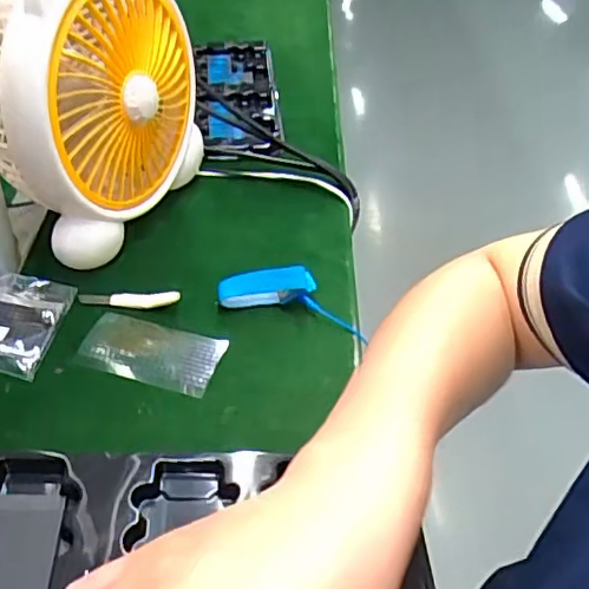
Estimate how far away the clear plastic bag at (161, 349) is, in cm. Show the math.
Edge pixels: (86, 334), (216, 369)
Actual span ≈ 10.7 cm
Span in the image = √((216 - 86)² + (369 - 334)²) = 135 px
Focal length ≈ 660 px
Depth = focal length · actual span / span in the image = 660 · 10.7 / 135 = 52.3 cm
